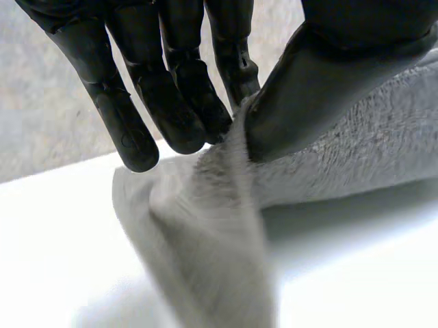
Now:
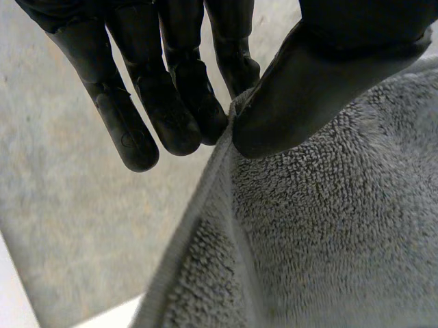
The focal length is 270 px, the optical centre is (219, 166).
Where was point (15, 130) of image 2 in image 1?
out of view
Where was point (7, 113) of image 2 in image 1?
out of view
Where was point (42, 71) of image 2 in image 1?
out of view
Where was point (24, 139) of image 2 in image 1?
out of view
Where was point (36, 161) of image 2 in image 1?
out of view
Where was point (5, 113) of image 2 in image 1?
out of view
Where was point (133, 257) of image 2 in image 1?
[4, 132]
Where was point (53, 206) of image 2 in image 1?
out of view
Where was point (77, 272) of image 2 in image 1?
out of view
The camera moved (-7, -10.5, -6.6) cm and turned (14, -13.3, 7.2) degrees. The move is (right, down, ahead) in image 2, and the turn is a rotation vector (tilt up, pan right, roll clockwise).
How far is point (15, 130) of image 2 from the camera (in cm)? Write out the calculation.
Match in image 1: out of view, so can't triangulate
Estimated depth ~ 57.6 cm
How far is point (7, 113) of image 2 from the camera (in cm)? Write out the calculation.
Match in image 1: out of view, so can't triangulate
Estimated depth ~ 57.2 cm
